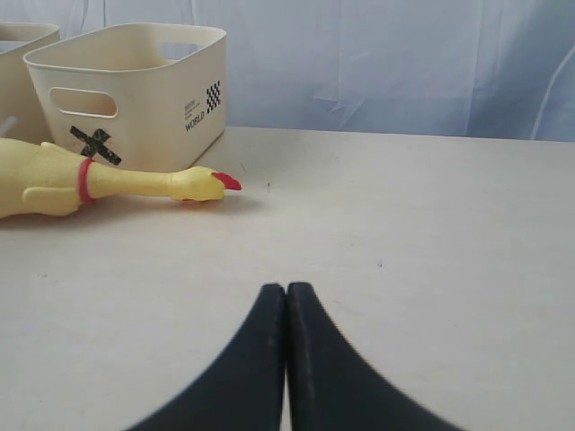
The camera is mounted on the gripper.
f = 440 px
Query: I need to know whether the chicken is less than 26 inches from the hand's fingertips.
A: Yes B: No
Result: A
